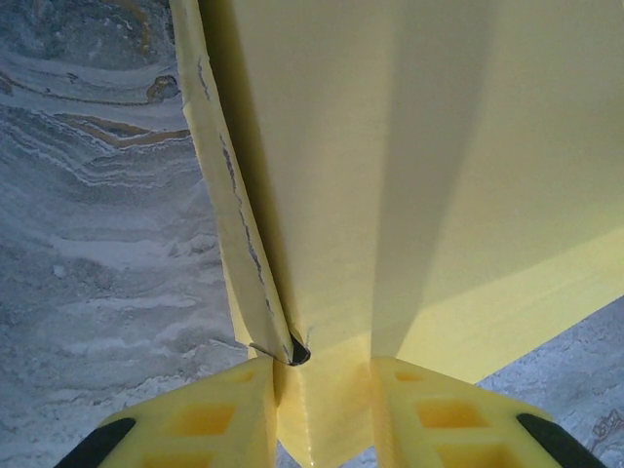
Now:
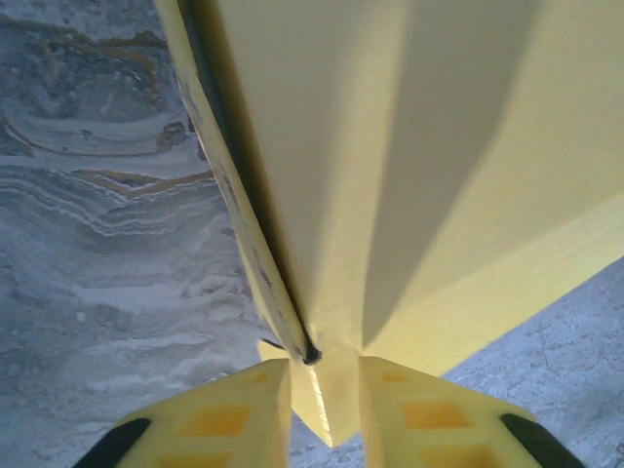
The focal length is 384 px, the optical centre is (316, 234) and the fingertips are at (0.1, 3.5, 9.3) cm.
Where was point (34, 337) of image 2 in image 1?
[4, 291]
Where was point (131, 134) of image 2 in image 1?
[120, 82]
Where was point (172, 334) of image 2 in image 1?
[158, 295]
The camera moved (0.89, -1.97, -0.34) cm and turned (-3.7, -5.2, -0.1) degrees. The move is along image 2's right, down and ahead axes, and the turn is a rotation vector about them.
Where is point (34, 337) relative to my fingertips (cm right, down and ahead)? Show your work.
Same point in image 1: (4, 291)
Lens distortion: small
Without the rotation = (4, 291) rotated by (3.7, 5.2, 0.1) degrees = (60, 263)
Shift in y = 263 - 337 = -74 px
Pixels from centre = 263 - 234 = 29 px
Depth = (focal length × move down - pixels from centre × move ahead) / shift = (384 × (-1.97) - 29 × (-0.34)) / (-74) = (-756.48 - (-9.86)) / (-74) = -746.62 / (-74) = 10.1 cm
Right of the camera = (x - centre x) × depth / focal length = (34 - 316) × 10.1 / 384 = -7.4 cm
Down from the camera = (y - centre y) × depth / focal length = (337 - 234) × 10.1 / 384 = 2.7 cm
From the fingertips = (right, down, depth) - fingertips = (-7.4, 2.7, 10.1) - (0.1, 3.5, 9.3) = (-7.5, -0.8, 0.8) cm
Would closing now pinch that exact spot? no
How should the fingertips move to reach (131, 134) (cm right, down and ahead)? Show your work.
Same point in image 1: (120, 82)
Lens distortion: small
Without the rotation = (120, 82) rotated by (3.7, 5.2, 0.1) degrees = (158, 59)
Shift in y = 59 - 134 = -75 px
Pixels from centre = 59 - 234 = -175 px
Depth = (focal length × move down - pixels from centre × move ahead) / shift = (384 × (-1.97) - (-175) × (-0.34)) / (-75) = (-756.48 - 59.5) / (-75) = -815.98 / (-75) = 10.9 cm
Right of the camera = (x - centre x) × depth / focal length = (131 - 316) × 10.9 / 384 = -5.3 cm
Down from the camera = (y - centre y) × depth / focal length = (134 - 234) × 10.9 / 384 = -2.8 cm
From the fingertips = (right, down, depth) - fingertips = (-5.3, -2.8, 10.9) - (0.1, 3.5, 9.3) = (-5.4, -6.3, 1.6) cm
Would closing now pinch that exact spot? no
